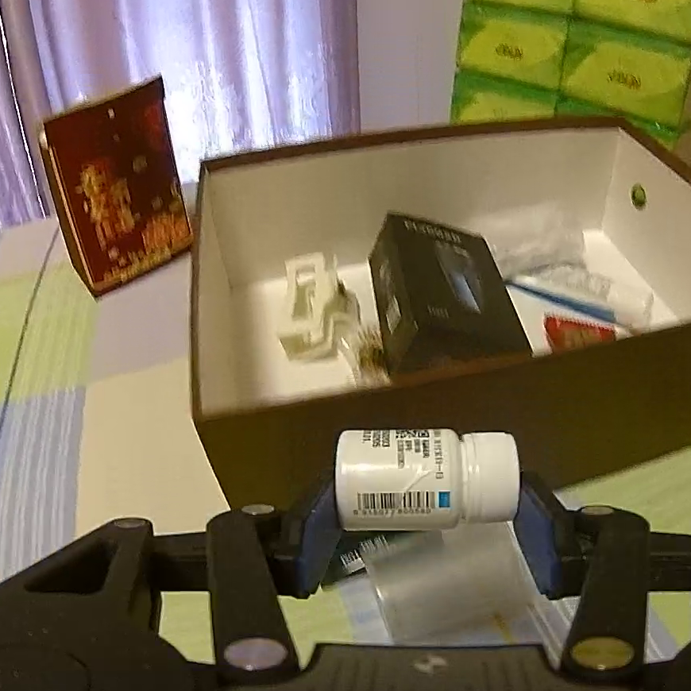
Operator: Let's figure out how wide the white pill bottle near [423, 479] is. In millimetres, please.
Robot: About 26mm
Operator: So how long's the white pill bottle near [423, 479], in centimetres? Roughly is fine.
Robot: About 5cm
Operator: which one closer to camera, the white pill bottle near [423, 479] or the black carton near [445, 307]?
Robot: The white pill bottle
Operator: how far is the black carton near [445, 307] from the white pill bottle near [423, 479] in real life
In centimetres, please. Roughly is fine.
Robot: About 22cm
